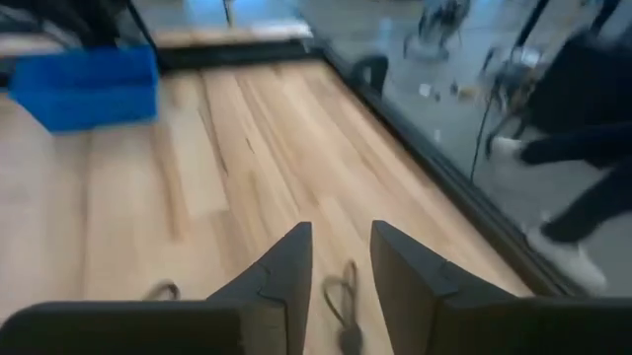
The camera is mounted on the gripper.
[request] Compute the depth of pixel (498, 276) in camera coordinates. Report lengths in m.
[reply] 0.32 meters
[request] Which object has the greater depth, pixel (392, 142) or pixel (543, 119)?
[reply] pixel (543, 119)
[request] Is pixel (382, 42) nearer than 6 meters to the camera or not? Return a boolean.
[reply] true
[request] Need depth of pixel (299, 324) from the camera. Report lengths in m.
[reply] 0.07 meters
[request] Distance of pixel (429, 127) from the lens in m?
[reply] 2.04 meters
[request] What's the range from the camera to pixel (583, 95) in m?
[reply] 1.83 meters
